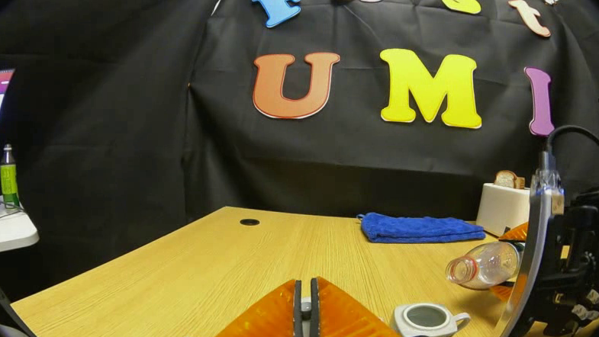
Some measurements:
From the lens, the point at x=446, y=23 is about 62.8cm away.
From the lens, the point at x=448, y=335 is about 12.1cm away.
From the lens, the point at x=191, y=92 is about 84.3cm away.
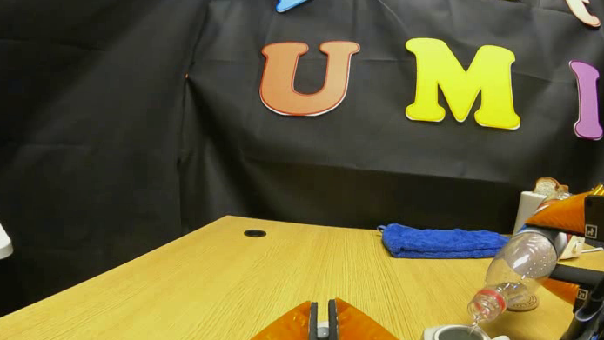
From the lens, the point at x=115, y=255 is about 64.9cm away.
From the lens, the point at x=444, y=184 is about 65.6cm away.
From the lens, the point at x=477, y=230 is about 63.9cm away.
